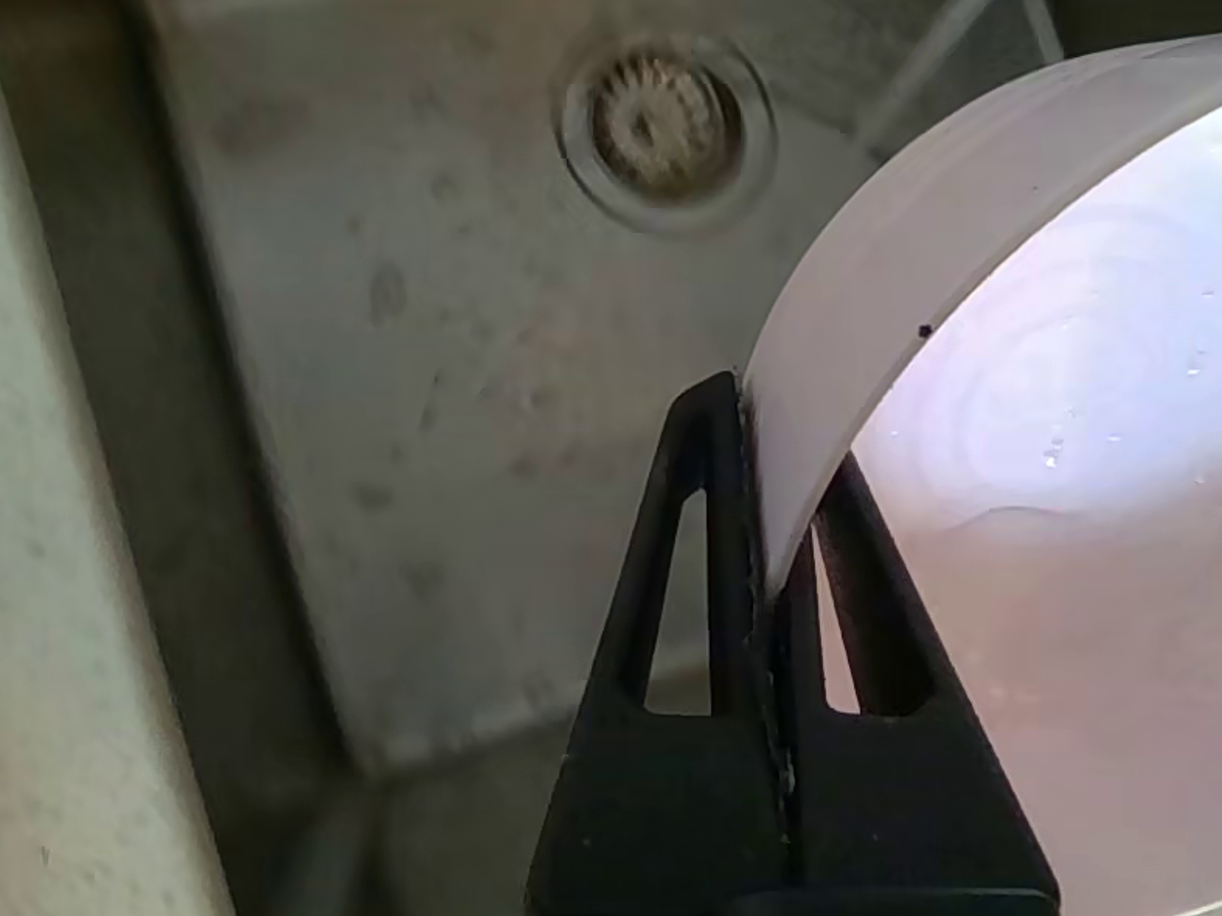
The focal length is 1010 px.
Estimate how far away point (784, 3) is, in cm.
54.5
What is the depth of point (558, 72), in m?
0.510
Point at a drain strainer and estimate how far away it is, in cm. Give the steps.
Location: (665, 115)
Edges: (560, 144), (772, 123)
Span in pixels = √((772 - 560)² + (144 - 123)²) = 213 px
True span ≈ 11.5 cm
Distance = focal length × true span / span in pixels = 1010 × 11.5 / 213 = 54.5 cm
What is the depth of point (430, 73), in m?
0.493
